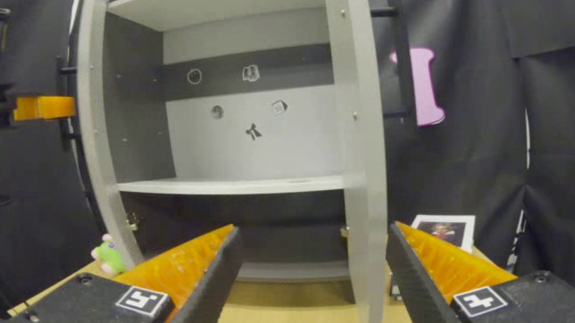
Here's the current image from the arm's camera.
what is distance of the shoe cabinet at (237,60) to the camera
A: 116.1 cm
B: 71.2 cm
B
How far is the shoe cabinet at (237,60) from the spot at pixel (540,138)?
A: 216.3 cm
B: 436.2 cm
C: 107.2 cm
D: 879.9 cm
C
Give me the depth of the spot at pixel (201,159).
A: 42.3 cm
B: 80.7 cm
B
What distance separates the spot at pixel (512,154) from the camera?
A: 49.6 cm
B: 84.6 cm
B
